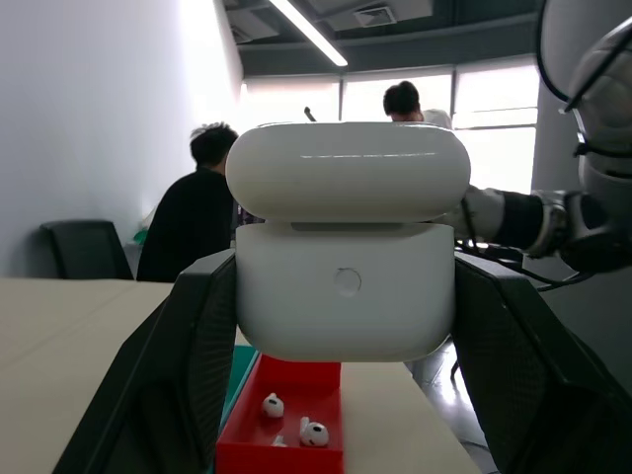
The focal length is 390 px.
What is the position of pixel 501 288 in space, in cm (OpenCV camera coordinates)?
(3.5, 0.9, 7.3)

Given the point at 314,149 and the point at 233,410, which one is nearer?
the point at 314,149

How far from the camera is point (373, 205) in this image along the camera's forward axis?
80 millimetres

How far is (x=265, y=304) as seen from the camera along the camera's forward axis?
88 millimetres

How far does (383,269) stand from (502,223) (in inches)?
12.71

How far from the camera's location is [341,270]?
87mm

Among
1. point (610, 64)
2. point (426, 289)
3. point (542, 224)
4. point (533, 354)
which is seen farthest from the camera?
point (542, 224)

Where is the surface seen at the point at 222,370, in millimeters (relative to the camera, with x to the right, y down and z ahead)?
(-19, 27, 80)

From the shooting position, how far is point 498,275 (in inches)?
3.06

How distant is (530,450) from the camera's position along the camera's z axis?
0.064 meters

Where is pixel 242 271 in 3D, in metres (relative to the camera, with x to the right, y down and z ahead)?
(-0.017, 0.007, 0.090)

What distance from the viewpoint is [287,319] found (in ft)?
0.286

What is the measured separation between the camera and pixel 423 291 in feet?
0.280

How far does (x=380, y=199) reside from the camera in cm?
7.9

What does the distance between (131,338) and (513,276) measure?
7.3 cm

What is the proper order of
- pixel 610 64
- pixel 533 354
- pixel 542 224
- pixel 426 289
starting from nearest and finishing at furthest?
1. pixel 533 354
2. pixel 426 289
3. pixel 610 64
4. pixel 542 224

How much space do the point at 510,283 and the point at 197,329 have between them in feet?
0.192

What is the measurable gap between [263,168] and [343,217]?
2.0 cm

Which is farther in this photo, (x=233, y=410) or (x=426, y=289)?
(x=233, y=410)

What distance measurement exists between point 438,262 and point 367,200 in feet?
0.073

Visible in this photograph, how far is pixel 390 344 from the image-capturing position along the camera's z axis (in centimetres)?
8.6

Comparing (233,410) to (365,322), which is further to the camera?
(233,410)

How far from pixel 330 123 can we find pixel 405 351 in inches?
2.03
